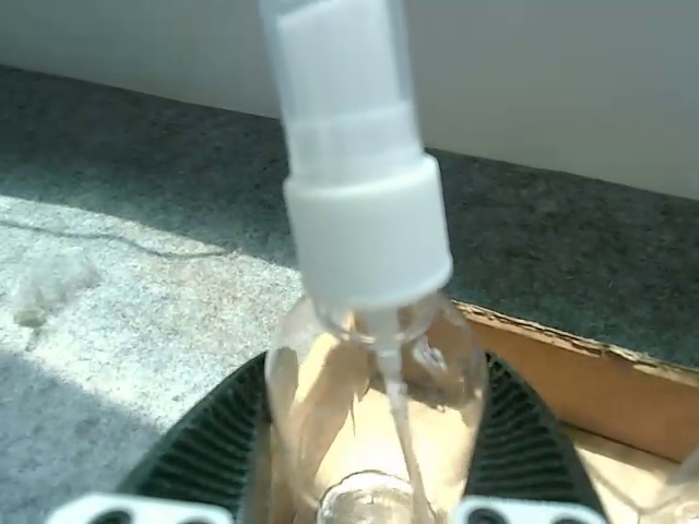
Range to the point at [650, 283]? 0.210 m
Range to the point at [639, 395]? 0.145 m
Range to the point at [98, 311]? 0.211 m
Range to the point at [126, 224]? 0.248 m
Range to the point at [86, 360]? 0.194 m
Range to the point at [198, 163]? 0.281 m
